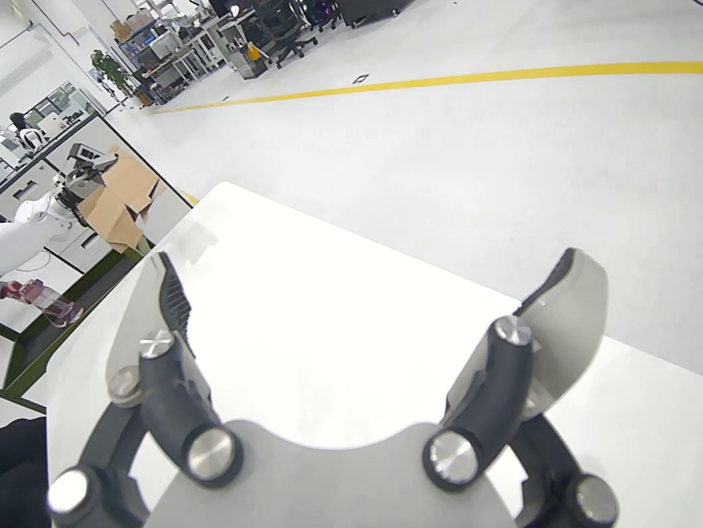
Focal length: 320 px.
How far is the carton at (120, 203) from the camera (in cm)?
65.9
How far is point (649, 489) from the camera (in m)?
0.187
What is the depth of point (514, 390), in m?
0.064
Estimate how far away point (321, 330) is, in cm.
40.2
